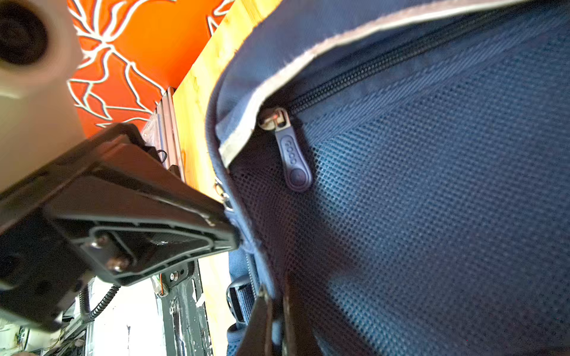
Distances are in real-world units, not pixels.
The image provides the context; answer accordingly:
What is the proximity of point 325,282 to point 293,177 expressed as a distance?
0.049 metres

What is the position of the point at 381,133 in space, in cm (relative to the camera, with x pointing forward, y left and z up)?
(8.9, -4.6, 1.6)

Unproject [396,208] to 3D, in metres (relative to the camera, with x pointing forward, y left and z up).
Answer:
(0.089, -0.052, -0.015)

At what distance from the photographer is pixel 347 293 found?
0.301 ft

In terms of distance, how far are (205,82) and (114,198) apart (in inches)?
13.49

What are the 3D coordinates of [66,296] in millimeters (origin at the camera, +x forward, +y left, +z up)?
(107, 114, -63)

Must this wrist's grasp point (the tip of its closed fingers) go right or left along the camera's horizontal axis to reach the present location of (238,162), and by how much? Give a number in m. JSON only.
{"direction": "left", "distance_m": 0.017}

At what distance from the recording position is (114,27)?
37.5 cm

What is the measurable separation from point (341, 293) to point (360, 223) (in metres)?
0.031

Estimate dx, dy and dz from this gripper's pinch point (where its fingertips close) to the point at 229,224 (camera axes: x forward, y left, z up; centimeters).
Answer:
(1.2, 2.6, 2.4)

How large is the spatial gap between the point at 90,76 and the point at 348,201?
57.5 cm

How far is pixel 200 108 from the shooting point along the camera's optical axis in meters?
0.380

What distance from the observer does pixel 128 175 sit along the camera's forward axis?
0.349 ft

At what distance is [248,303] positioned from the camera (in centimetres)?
12.9

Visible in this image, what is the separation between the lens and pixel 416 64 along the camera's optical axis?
0.256ft

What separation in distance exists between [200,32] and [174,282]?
0.465m

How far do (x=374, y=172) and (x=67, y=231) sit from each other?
0.146 meters

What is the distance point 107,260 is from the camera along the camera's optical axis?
11.1 centimetres

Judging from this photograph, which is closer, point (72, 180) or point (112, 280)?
point (72, 180)

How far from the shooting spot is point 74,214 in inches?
3.53

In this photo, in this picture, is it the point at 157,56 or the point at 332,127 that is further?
the point at 157,56

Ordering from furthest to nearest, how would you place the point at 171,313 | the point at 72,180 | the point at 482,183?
the point at 171,313, the point at 72,180, the point at 482,183

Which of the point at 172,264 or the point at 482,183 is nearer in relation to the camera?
the point at 482,183

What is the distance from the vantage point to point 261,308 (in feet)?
0.236

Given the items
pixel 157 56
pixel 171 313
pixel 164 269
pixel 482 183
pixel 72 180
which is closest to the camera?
pixel 482 183

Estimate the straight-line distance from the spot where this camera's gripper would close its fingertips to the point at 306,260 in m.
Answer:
0.018

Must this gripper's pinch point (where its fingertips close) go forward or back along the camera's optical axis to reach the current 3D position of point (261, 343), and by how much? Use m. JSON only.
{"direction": "back", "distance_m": 0.035}
